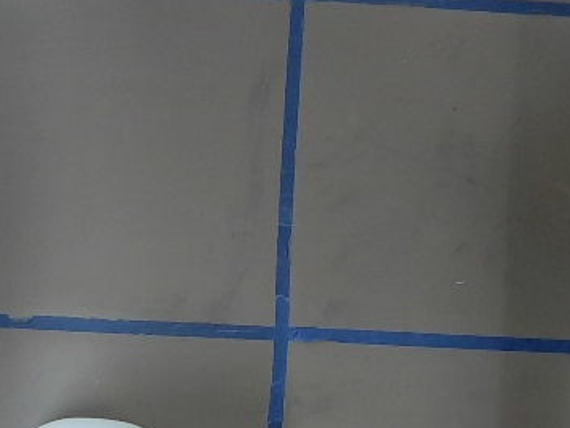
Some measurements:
What's the distance from my viewpoint to pixel (556,366)?
Options: 53.0cm | 31.2cm

53.0cm

Is pixel (154,351) more than 70cm from where the picture was taken?
Options: No | Yes

No

What depth does the camera see pixel (236,101) at?
Options: 78.3cm | 52.2cm

52.2cm

depth from camera for pixel (314,401)
Options: 51.6cm | 25.3cm | 12.4cm | 105.2cm

51.6cm

What depth would a depth sensor at the camera report for pixel (101,249)?
Options: 90.7cm | 51.0cm

51.0cm

How long would a straight line from pixel (21,16) to pixel (101,249) be?
Options: 10.9cm | 16.8cm | 26.0cm

16.8cm

Estimate the true distance between pixel (556,366) and pixel (154,351).
Options: 15.5cm | 28.6cm | 52.7cm

28.6cm

